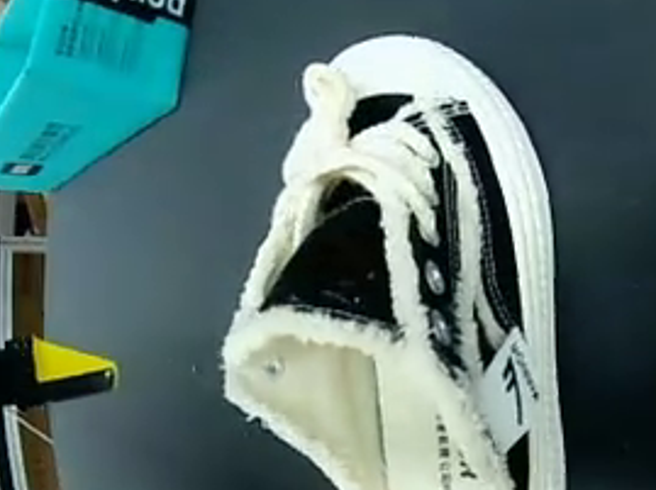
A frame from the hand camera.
Q1. Give me the depth of pixel <369, 288>.
A1. approximately 0.145 metres

Q2. Give me the depth of pixel <342, 203>.
A2. approximately 0.185 metres

Q3. Give me the depth of pixel <640, 54>.
A3. approximately 0.190 metres

Q4. Give me the depth of pixel <242, 64>.
A4. approximately 0.377 metres

Q5. Give me the depth of pixel <337, 374>.
A5. approximately 0.198 metres

